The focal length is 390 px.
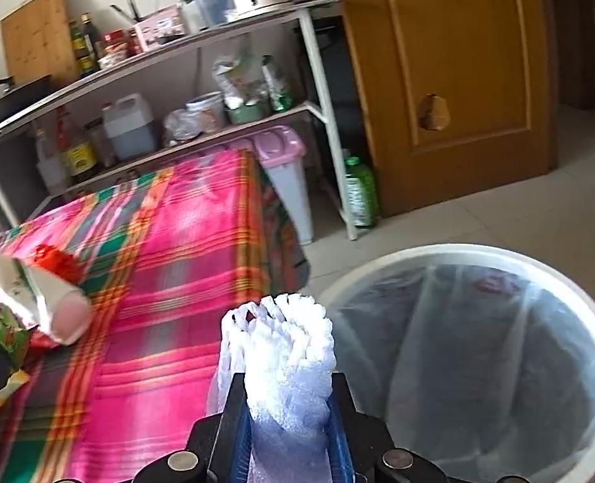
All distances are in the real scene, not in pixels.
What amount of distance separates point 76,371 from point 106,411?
0.184 feet

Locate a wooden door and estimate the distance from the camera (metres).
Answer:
[446, 22], 1.010 metres

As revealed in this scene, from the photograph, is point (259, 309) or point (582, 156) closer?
point (259, 309)

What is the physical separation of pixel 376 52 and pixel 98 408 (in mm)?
1115

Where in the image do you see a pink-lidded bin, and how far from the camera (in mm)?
(288,180), 1123 mm

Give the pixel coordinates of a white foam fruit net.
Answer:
[288, 390]

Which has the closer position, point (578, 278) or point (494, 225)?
point (578, 278)

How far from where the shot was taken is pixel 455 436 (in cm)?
36.3

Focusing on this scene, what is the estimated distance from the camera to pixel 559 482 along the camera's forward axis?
5.51 inches

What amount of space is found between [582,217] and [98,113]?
173.5 cm

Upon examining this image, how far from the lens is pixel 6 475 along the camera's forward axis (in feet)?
0.53

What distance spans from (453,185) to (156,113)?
1.09 m

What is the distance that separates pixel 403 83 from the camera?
3.579ft

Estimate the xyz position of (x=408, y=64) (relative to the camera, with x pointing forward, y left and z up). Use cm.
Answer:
(106.2, -33.1, 54.1)

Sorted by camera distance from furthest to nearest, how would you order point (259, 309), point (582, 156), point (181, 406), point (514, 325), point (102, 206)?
point (582, 156), point (102, 206), point (514, 325), point (181, 406), point (259, 309)

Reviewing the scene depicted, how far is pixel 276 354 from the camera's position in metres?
0.11

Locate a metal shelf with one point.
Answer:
[161, 54]

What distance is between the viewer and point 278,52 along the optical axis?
4.229 feet

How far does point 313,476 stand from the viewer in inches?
3.76

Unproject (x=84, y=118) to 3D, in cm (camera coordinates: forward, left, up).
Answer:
(123.1, 76.5, 47.4)

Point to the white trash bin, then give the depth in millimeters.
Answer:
(592, 326), 222 millimeters

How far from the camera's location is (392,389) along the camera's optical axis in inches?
14.54
